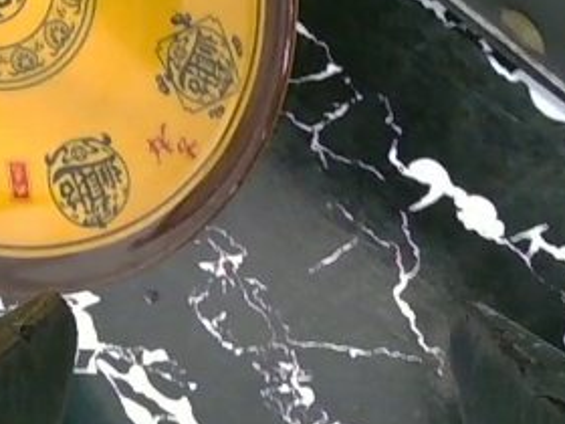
Q1. what is the distance from camera to the surface at 358,237 minus the distance to the surface at 267,132
A1. 26 millimeters

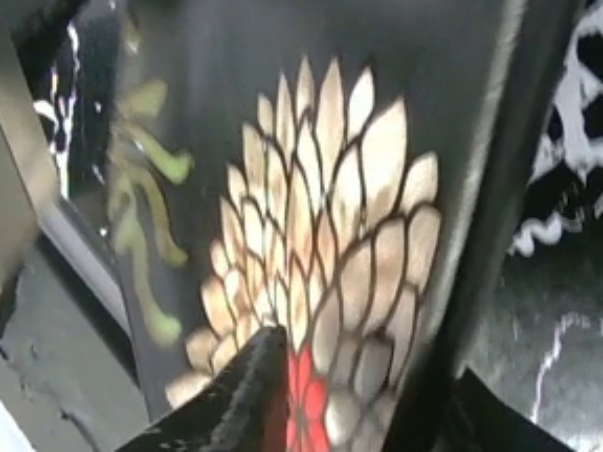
Q2. what is the distance from camera to the surface at 65,273 minus the distance to the surface at 398,300
A2. 221 millimeters

